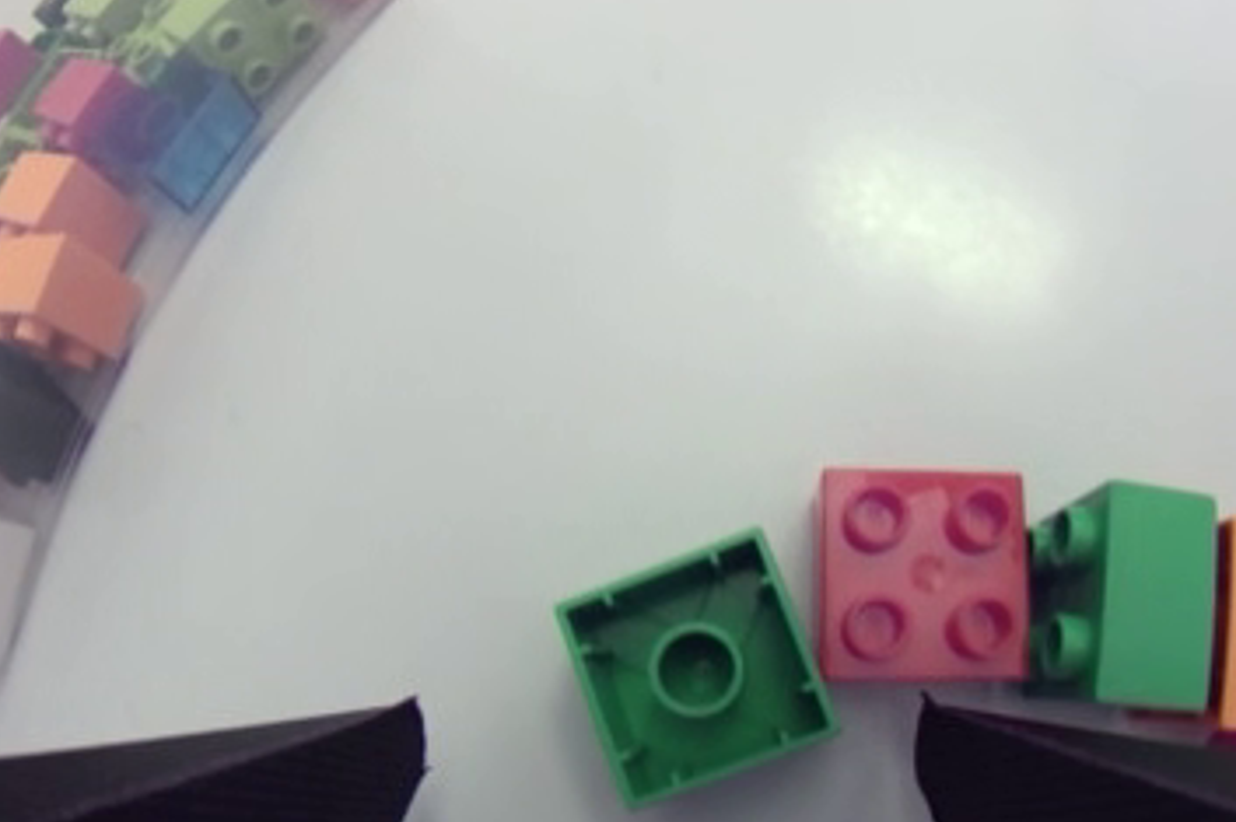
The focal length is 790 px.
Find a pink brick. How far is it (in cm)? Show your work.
Location: (919, 571)
Edges: (922, 470), (922, 680)
Apparent size = 680 - 470 = 210 px
Real size ≈ 3.0 cm
Distance from the camera = focal length * real size / apparent size = 790 * 3.0 / 210 = 11.3 cm
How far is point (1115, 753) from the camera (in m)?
0.060
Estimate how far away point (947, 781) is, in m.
0.093
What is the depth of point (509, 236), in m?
0.151
